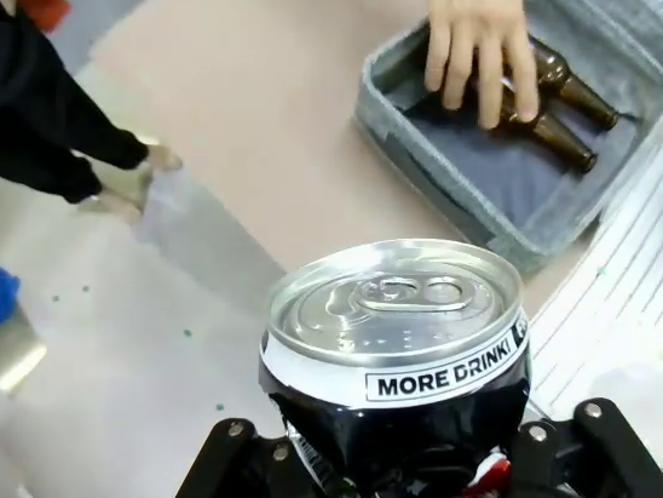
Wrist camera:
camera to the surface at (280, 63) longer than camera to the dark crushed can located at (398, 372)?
yep

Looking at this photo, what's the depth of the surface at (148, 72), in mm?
458 mm.

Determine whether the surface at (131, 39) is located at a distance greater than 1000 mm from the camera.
nope

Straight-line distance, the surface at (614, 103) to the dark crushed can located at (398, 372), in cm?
Straight line: 48.7 cm.

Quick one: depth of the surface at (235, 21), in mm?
The camera is 468 mm from the surface at (235, 21).

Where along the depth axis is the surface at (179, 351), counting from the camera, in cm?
Depth: 126.4 cm.

